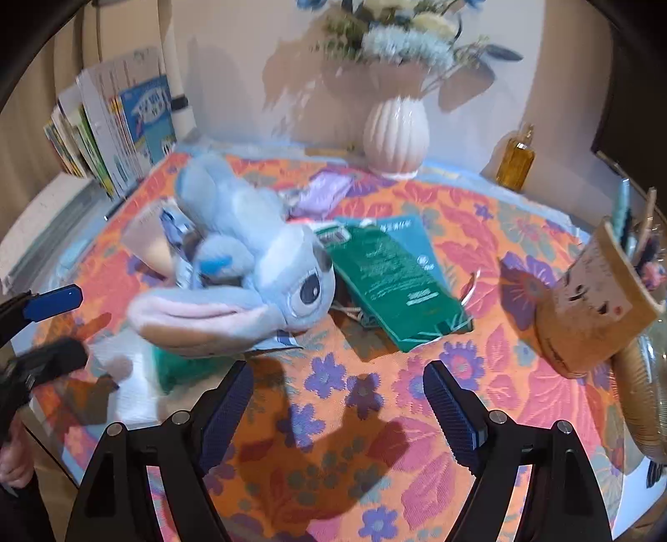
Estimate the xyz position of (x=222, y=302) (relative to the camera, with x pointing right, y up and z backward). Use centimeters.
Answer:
(-5.1, -0.3, -10.8)

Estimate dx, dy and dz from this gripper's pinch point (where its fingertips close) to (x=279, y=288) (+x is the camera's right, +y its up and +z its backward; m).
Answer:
(-0.031, 0.040, -0.004)

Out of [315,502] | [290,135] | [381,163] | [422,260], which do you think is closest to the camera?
[315,502]

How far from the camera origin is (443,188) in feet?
1.016

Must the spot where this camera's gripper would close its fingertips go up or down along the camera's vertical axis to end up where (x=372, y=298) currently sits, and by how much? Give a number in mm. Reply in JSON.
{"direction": "up", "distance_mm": 35}

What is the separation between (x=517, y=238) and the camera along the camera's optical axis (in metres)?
0.262

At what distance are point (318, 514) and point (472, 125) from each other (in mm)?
520

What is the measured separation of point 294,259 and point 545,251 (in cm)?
32.0

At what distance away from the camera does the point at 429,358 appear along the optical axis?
179mm

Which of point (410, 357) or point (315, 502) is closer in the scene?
point (315, 502)

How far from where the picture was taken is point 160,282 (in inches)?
8.54

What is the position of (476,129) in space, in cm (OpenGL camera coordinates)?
(23.4, 27.9, -31.7)

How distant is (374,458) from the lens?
138 mm

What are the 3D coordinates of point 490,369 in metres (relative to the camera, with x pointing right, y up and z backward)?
(0.122, -0.058, -0.171)

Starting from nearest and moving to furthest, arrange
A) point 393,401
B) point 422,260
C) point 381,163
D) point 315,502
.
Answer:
point 315,502 → point 393,401 → point 422,260 → point 381,163

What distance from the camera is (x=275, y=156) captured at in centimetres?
36.7

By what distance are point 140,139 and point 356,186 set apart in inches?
17.55

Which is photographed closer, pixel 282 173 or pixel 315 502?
pixel 315 502

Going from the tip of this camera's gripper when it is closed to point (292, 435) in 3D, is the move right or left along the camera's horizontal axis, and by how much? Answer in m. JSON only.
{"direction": "left", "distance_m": 0.029}

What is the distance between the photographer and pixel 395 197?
0.969 ft

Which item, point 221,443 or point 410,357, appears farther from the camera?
point 410,357

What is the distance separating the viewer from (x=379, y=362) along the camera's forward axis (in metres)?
0.178

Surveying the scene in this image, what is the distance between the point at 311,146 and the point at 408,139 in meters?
0.207

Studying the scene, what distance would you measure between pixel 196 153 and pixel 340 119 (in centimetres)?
26.6

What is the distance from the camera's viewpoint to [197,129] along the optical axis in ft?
1.235

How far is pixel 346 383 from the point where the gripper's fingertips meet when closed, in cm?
4.6

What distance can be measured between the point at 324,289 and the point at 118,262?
0.279 metres
